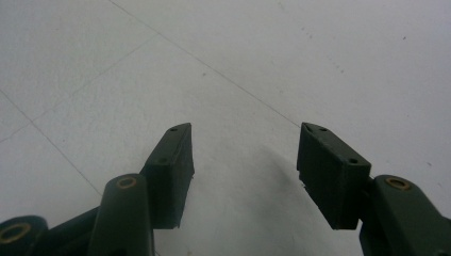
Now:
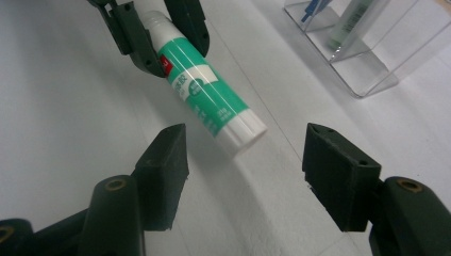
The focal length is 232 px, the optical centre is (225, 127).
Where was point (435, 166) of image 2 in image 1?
out of view
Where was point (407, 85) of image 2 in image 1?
out of view
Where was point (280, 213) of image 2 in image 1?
[92, 39]
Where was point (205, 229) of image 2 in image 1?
[15, 69]
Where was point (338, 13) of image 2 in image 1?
out of view
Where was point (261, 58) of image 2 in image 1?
out of view
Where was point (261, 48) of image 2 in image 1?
out of view
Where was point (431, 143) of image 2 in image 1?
out of view
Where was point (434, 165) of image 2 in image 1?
out of view
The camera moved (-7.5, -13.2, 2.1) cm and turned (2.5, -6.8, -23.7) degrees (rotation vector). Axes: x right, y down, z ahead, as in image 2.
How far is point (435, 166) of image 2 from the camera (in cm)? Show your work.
Match in image 1: out of view, so can't triangulate
Depth ≈ 17.6 cm
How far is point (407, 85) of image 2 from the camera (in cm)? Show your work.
Match in image 1: out of view, so can't triangulate
Depth ≈ 21.4 cm
